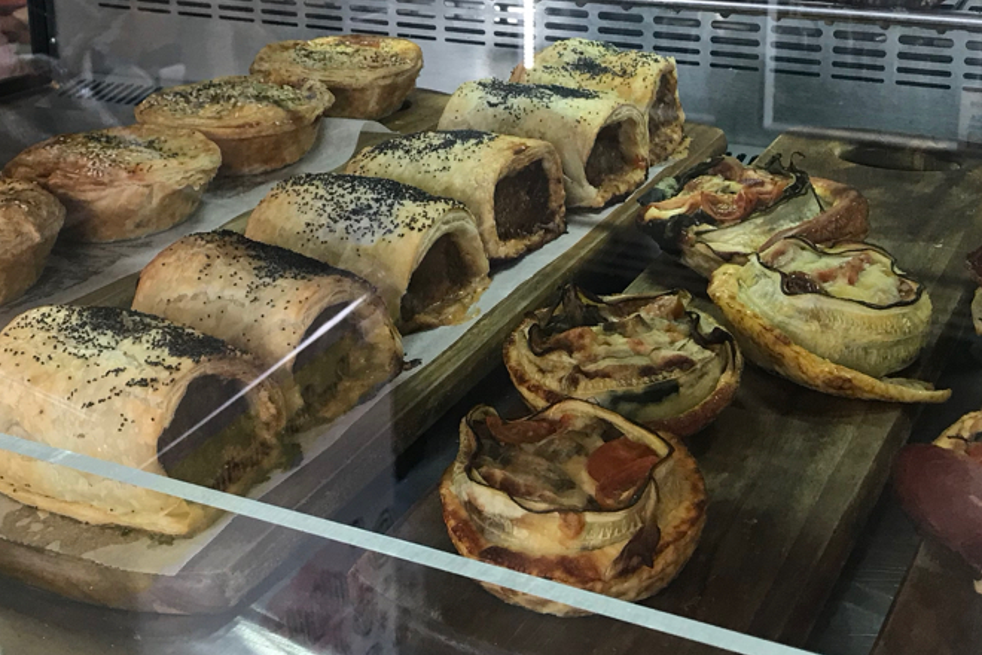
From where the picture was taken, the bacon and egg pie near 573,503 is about 605mm away.
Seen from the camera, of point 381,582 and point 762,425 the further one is point 762,425.
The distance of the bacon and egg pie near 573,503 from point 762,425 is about 139mm.
